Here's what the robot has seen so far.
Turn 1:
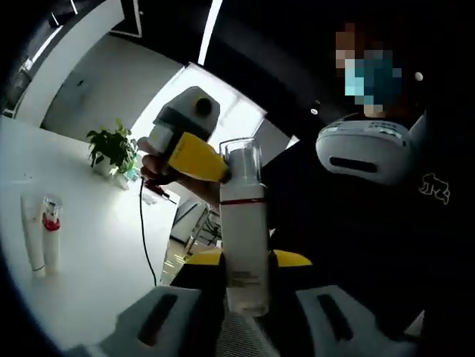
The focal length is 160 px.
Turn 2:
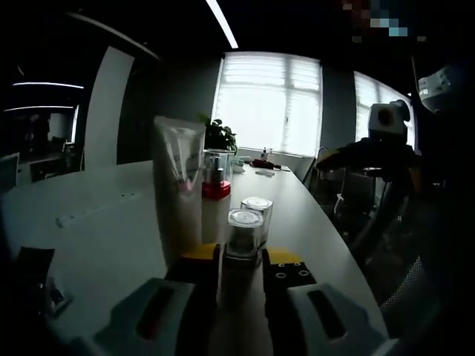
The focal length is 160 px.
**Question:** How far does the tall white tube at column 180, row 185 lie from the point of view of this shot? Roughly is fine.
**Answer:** 10 cm

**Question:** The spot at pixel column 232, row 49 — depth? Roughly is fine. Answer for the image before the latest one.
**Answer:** 186 cm

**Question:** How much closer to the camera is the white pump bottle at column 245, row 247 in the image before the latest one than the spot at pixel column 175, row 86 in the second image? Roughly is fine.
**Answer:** 234 cm

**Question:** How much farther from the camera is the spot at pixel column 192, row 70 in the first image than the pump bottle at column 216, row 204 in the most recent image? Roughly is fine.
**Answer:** 217 cm

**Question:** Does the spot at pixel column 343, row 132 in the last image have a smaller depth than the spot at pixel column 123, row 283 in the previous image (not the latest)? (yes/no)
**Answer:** no

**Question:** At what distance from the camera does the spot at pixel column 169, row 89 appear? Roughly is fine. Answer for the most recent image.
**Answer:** 246 cm

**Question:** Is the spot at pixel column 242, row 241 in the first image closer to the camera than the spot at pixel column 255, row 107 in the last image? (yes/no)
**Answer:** yes

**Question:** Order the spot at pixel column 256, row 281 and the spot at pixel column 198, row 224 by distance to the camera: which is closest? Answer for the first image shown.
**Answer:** the spot at pixel column 256, row 281

